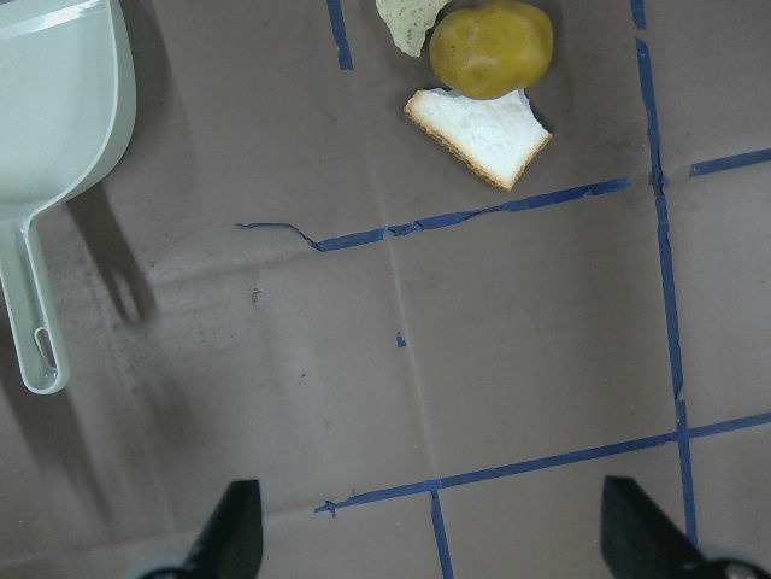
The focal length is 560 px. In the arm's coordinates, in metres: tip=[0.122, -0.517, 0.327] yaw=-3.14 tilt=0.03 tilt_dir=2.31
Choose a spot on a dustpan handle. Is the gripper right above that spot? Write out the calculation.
Dustpan handle: pixel (39, 338)
Going straight down, the gripper lands at: (396, 306)
Offset right in the image ≈ -0.270 m
Offset up in the image ≈ -0.008 m
Image right, in the arm's axes = (cos(yaw), sin(yaw)) = (cos(-3.14), sin(-3.14)) = (-1.000, -0.002)
Image up, in the arm's axes = (-sin(yaw), cos(yaw)) = (0.002, -1.000)
Move = offset right × image right + offset up × image up = -0.270 × (-1.000, -0.002) + (-0.008) × (0.002, -1.000) = (0.270, 0.009) m
New position = tip + move = (0.122, -0.517) + (0.270, 0.009) = (0.392, -0.508) m
Distance to move = √(0.270² + 0.009²) = 0.270 m
Lined up (within 0.02 m)? 0.270 ≥ 0.02, so no
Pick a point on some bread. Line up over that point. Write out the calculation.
Bread: pixel (496, 135)
Going straight down, the gripper lands at: (396, 306)
Offset right in the image ≈ 0.082 m
Offset up in the image ≈ 0.141 m
Image right, in the arm's axes = (cos(yaw), sin(yaw)) = (cos(-3.14), sin(-3.14)) = (-1.000, -0.002)
Image up, in the arm's axes = (-sin(yaw), cos(yaw)) = (0.002, -1.000)
Move = offset right × image right + offset up × image up = 0.082 × (-1.000, -0.002) + 0.141 × (0.002, -1.000) = (-0.082, -0.141) m
New position = tip + move = (0.122, -0.517) + (-0.082, -0.141) = (0.040, -0.658) m
Distance to move = √((-0.082)² + (-0.141)²) = 0.163 m
Lined up to begin with (within 0.02 m)? 0.163 ≥ 0.02, so no
